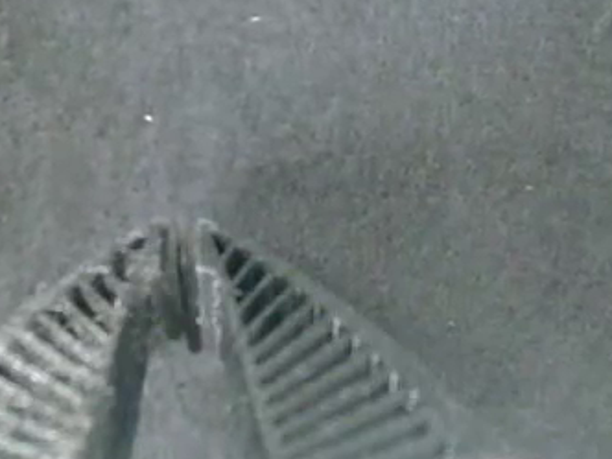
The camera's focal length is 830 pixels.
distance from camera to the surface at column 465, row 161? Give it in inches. 5.8 inches
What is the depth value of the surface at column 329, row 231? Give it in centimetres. 14.8 centimetres
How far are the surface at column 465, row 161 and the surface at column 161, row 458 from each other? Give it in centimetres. 7.2 centimetres
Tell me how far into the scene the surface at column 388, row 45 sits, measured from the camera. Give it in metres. 0.143 metres
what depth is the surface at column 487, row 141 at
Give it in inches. 5.8 inches
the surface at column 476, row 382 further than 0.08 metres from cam yes
